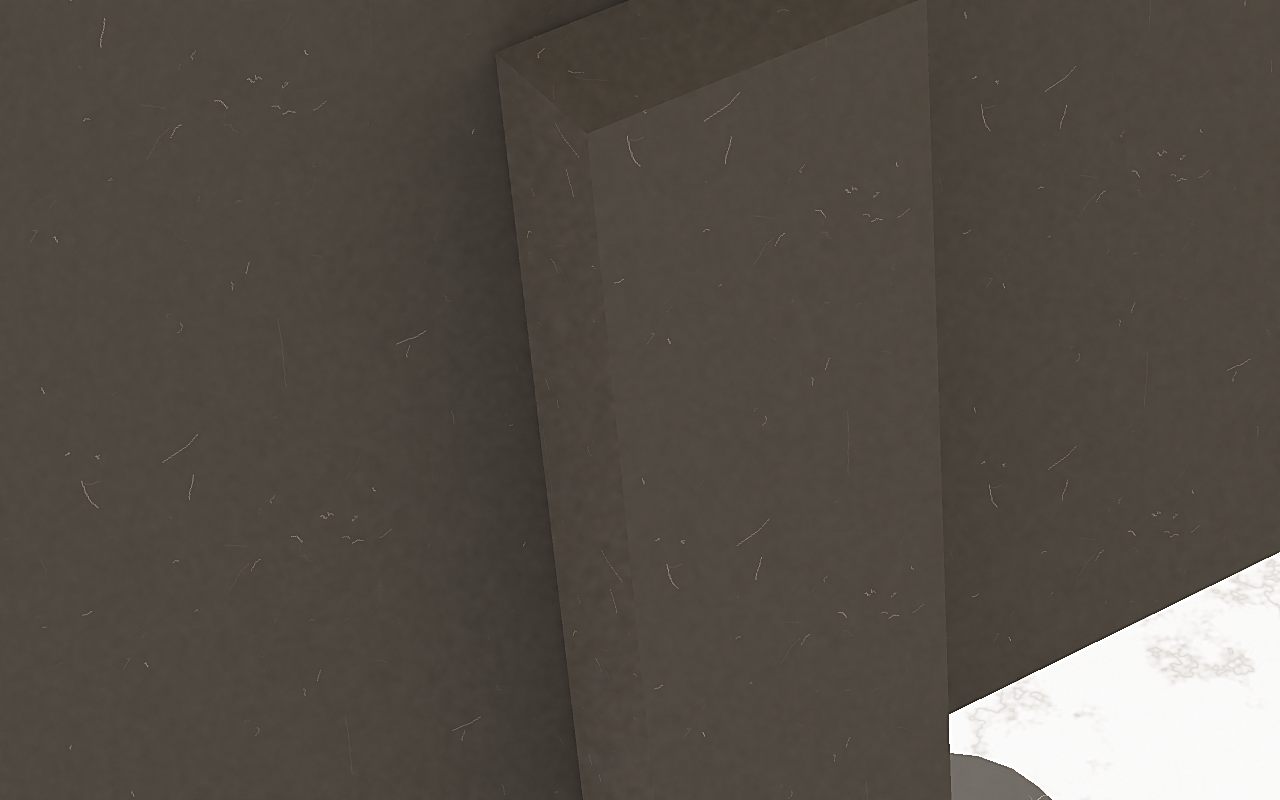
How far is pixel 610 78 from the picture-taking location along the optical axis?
502 millimetres

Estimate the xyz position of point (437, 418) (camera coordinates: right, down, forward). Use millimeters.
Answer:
(-30, 3, 541)

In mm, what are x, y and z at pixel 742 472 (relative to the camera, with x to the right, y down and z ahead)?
(15, 11, 542)

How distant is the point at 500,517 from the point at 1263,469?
0.530ft

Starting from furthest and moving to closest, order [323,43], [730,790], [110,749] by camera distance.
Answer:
[730,790]
[110,749]
[323,43]

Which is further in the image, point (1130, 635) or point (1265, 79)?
point (1130, 635)

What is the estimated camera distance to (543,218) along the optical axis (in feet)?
1.696

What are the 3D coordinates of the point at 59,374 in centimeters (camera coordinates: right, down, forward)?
(-7.9, -0.3, 50.0)

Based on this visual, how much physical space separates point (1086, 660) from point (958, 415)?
22.5 centimetres

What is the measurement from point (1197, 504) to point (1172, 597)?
0.020 metres

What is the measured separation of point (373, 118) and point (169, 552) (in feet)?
0.232

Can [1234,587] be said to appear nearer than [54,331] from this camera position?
No

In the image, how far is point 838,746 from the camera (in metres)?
0.586

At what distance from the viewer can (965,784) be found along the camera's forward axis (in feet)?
2.535

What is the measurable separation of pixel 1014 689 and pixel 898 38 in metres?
0.320

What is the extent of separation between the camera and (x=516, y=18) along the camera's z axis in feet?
1.674

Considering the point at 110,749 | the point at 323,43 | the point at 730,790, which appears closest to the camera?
the point at 323,43

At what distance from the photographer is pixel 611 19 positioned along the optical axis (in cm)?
51.4

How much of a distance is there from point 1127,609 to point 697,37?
0.607 feet

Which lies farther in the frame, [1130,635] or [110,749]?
[1130,635]

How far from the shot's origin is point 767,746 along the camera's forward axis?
1.892ft

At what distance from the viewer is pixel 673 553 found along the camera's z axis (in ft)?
1.780

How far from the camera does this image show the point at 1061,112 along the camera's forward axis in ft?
1.895
